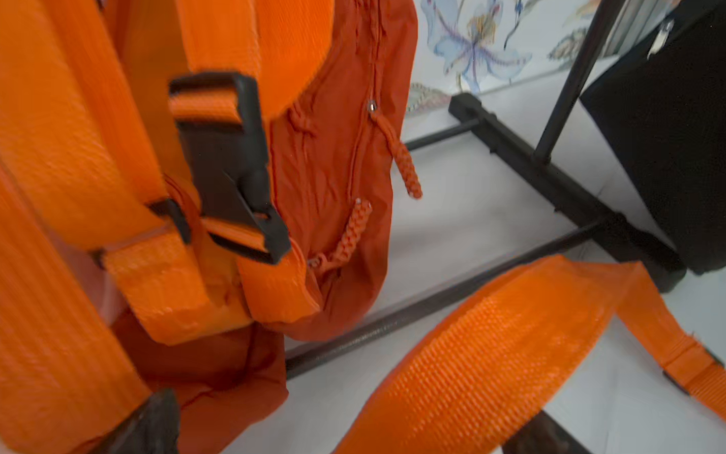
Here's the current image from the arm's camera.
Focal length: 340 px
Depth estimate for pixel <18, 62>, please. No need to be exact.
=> 7 centimeters.
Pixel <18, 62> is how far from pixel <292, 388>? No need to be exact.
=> 24 centimeters.
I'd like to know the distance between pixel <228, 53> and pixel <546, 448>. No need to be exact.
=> 13 centimeters.
